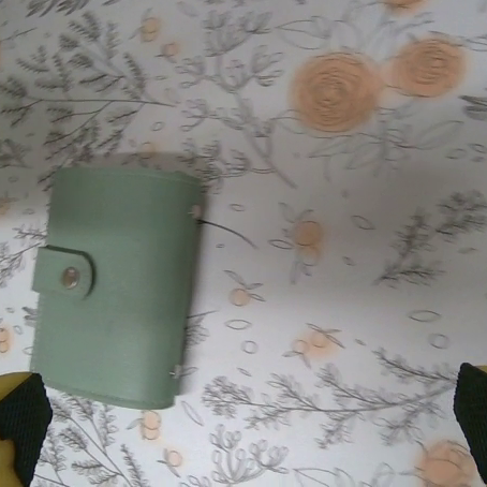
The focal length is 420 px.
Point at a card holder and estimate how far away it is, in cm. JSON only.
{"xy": [116, 288], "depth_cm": 18.6}
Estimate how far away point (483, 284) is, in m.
0.164
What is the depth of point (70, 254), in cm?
19.2
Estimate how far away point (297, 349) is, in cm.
18.3
